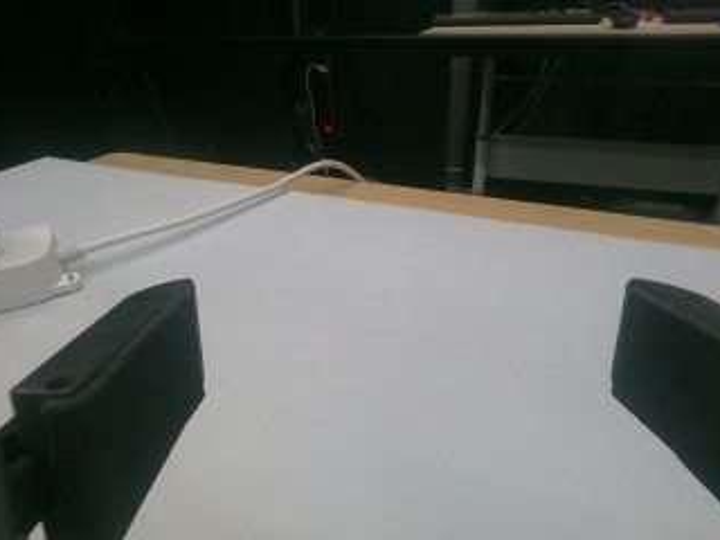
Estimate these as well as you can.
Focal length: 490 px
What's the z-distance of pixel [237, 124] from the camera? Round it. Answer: 166 centimeters
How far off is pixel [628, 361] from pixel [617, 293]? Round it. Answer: 26 centimeters
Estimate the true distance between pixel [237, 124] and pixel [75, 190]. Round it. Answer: 120 centimeters
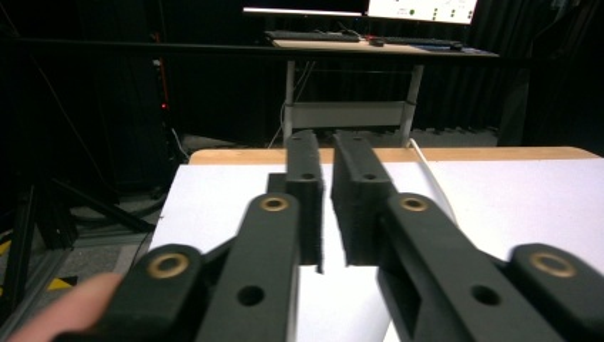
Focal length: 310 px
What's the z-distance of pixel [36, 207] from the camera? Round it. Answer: 108 centimeters
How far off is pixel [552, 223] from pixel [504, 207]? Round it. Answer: 5 centimeters
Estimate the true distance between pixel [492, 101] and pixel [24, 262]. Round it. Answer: 331 centimeters
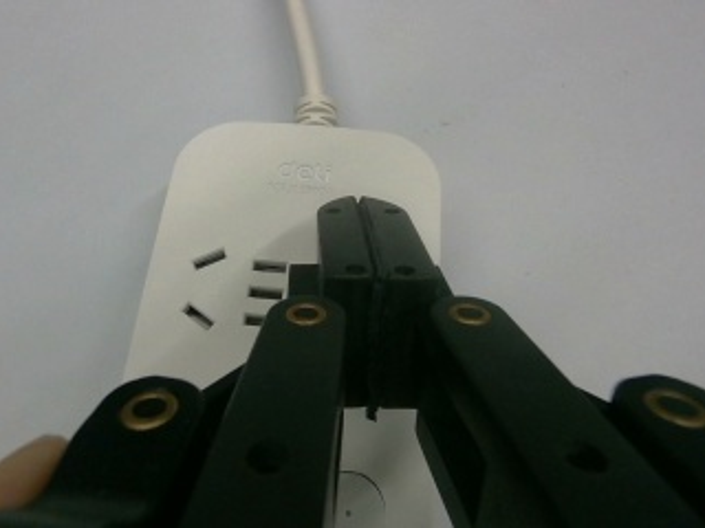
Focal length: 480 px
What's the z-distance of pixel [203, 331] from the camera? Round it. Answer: 11 centimeters
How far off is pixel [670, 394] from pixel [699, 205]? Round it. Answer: 12 centimeters
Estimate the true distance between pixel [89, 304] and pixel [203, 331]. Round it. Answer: 6 centimeters
